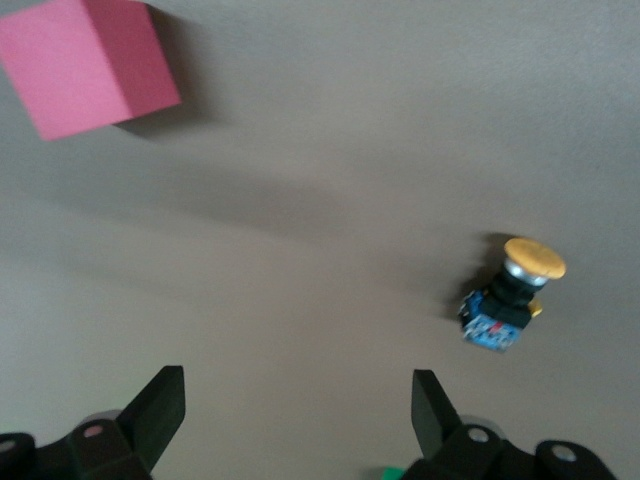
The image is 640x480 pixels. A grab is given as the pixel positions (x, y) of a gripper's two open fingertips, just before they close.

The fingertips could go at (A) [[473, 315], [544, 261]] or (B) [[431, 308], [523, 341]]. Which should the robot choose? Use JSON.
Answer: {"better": "B", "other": "too_narrow"}

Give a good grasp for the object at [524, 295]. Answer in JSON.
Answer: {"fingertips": [[465, 275], [547, 302]]}

